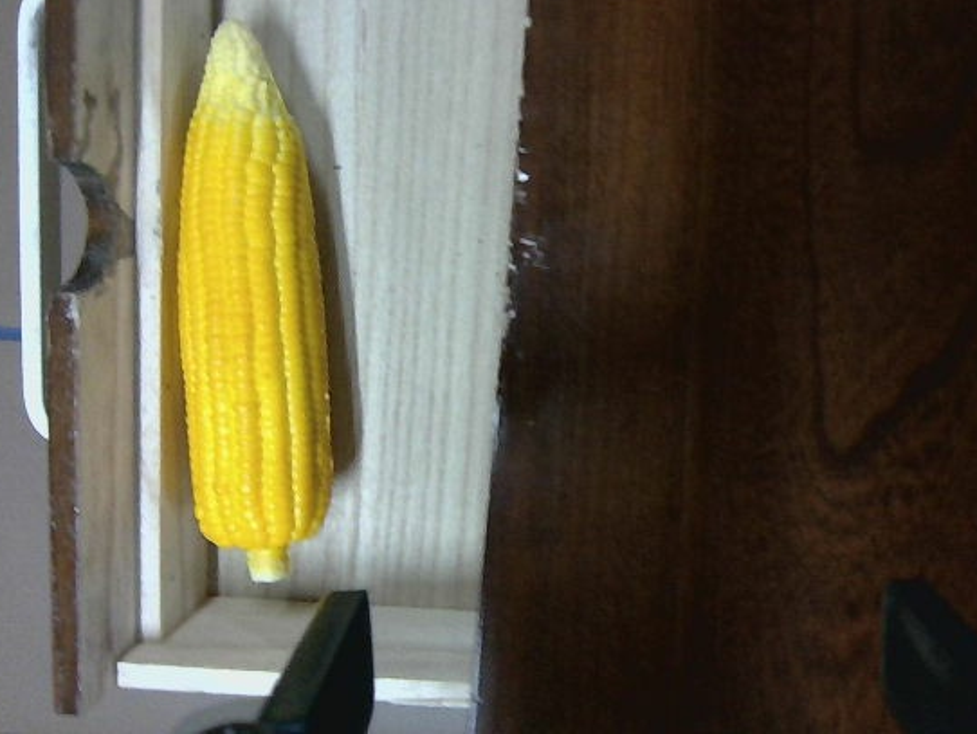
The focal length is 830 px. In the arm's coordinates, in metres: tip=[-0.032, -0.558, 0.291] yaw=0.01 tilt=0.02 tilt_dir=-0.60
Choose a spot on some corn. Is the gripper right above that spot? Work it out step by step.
Corn: pixel (251, 311)
Going straight down, the gripper lands at: (600, 509)
Offset right in the image ≈ -0.114 m
Offset up in the image ≈ 0.041 m
Image right, in the arm's axes = (cos(yaw), sin(yaw)) = (cos(0.01), sin(0.01)) = (1.000, 0.010)
Image up, in the arm's axes = (-sin(yaw), cos(yaw)) = (-0.010, 1.000)
Move = offset right × image right + offset up × image up = -0.114 × (1.000, 0.010) + 0.041 × (-0.010, 1.000) = (-0.114, 0.040) m
Goal = tip + move = (-0.032, -0.558) + (-0.114, 0.040) = (-0.146, -0.518) m
Length of the move = √((-0.114)² + 0.040²) = 0.121 m
Lined up (within 0.02 m)? 0.121 ≥ 0.02, so no
